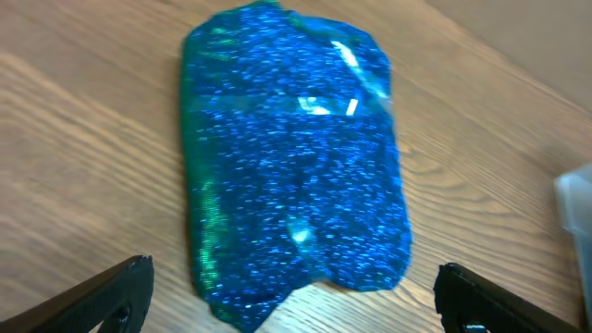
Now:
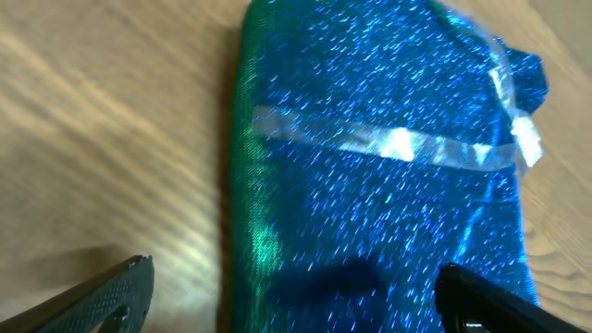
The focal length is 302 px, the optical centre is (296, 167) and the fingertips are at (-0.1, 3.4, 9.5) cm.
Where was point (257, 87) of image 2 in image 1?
[192, 84]
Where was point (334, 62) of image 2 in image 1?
[242, 65]
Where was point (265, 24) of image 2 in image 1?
[192, 49]
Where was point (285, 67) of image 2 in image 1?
[210, 72]
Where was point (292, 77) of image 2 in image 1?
[215, 76]
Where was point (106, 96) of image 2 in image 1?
[106, 108]
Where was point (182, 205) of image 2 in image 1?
[157, 164]
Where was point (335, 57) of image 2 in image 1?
[242, 63]
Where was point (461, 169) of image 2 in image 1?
[342, 116]
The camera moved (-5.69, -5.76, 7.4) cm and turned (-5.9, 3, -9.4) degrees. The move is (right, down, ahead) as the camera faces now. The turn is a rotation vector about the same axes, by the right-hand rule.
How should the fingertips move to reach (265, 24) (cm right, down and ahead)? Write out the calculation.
Match in image 1: (192, 49)
Lens distortion: small
With the camera's turn undone = (192, 49) rotated by (5.9, -3, 9.4) degrees = (193, -9)
Shift in x = 193 - 265 = -72 px
Pixels from centre = 193 - 296 = -103 px
Depth = (focal length · move right - pixels from centre · move ahead) / shift = (302 · (-5.69) - (-103) · 7.4) / (-72) = (-1718.38 - (-762.2)) / (-72) = -956.18 / (-72) = 13.3 cm
Right of the camera = (x - centre x) · depth / focal length = (265 - 296) · 13.3 / 302 = -1.4 cm
Down from the camera = (y - centre y) · depth / focal length = (24 - 167) · 13.3 / 302 = -6.3 cm
Offset = (right, down, depth) - fingertips = (-1.4, -6.3, 13.3) - (-0.1, 3.4, 9.5) = (-1.3, -9.7, 3.8) cm
Between the fingers? no
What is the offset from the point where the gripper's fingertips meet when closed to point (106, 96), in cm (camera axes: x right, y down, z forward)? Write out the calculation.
Match in image 1: (106, 108)
Lens distortion: small
With the camera's turn undone = (106, 108) rotated by (5.9, -3, 9.4) degrees = (92, 38)
Shift in y = 38 - 96 = -58 px
Pixels from centre = 38 - 167 = -129 px
Depth = (focal length · move down - pixels from centre · move ahead) / shift = (302 · (-5.76) - (-129) · 7.4) / (-58) = (-1739.52 - (-954.6)) / (-58) = -784.92 / (-58) = 13.5 cm
Right of the camera = (x - centre x) · depth / focal length = (106 - 296) · 13.5 / 302 = -8.5 cm
Down from the camera = (y - centre y) · depth / focal length = (96 - 167) · 13.5 / 302 = -3.2 cm
Offset = (right, down, depth) - fingertips = (-8.5, -3.2, 13.5) - (-0.1, 3.4, 9.5) = (-8.4, -6.6, 4.0) cm
Between the fingers? no
